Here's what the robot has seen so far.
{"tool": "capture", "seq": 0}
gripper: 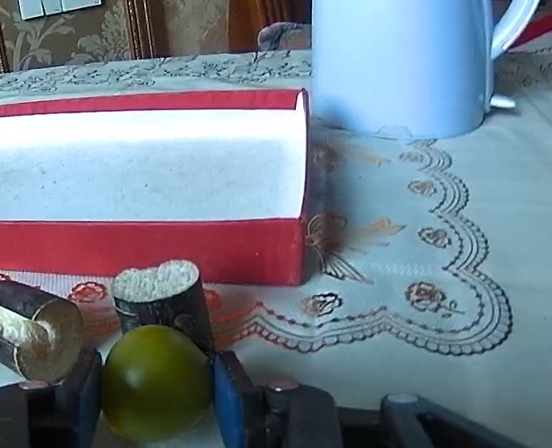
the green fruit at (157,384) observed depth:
5.0 inches.
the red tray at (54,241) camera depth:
9.2 inches.
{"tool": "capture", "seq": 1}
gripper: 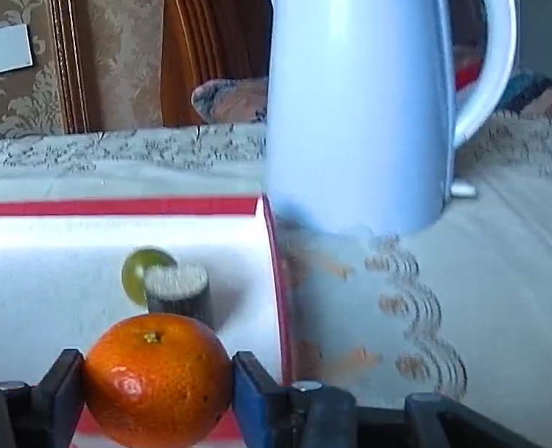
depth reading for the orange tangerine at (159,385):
4.7 inches.
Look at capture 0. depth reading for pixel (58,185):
13.3 inches.
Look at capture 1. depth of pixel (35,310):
11.8 inches.
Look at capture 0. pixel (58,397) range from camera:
3.7 inches.
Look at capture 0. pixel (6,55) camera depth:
37.8 inches.
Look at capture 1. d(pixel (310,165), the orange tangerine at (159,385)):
11.6 inches.
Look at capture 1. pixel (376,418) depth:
3.6 inches.
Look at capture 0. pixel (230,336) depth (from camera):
8.3 inches.
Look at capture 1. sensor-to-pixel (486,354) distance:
10.7 inches.
